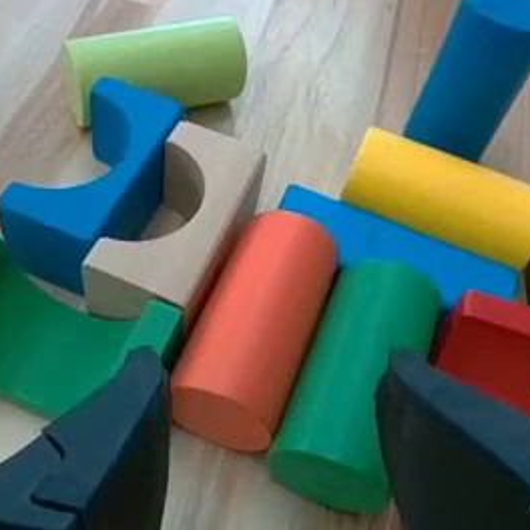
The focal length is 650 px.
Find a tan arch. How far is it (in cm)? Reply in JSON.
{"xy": [175, 239], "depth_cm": 16.9}
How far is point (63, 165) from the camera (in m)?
0.21
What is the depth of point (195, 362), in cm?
15.4
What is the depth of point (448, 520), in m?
0.08
